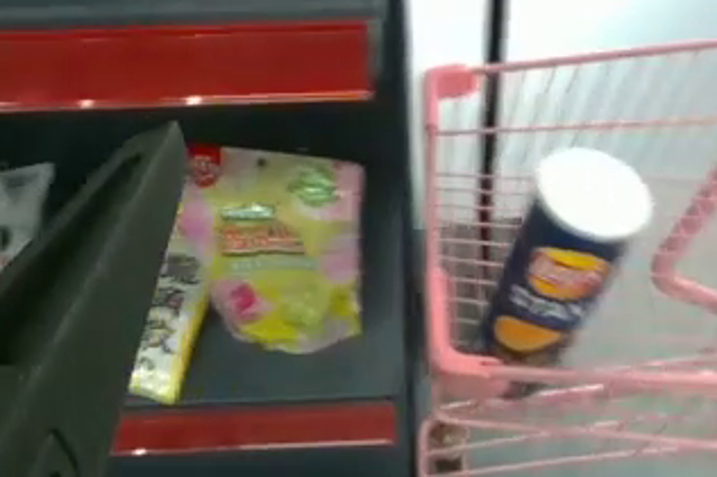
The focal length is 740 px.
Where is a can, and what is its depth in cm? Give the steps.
Pixel: (591, 207)
Opposite edges: (515, 243), (611, 277)
Size in the image = sqrt((611 - 515)^2 + (277 - 243)^2) = 102 px
Real size: about 6.2 cm
Distance from the camera = focal length * real size / size in the image = 740 * 6.2 / 102 = 45.0 cm
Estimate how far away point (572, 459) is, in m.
1.12
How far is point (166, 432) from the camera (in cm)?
68.9
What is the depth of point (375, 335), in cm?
72.5
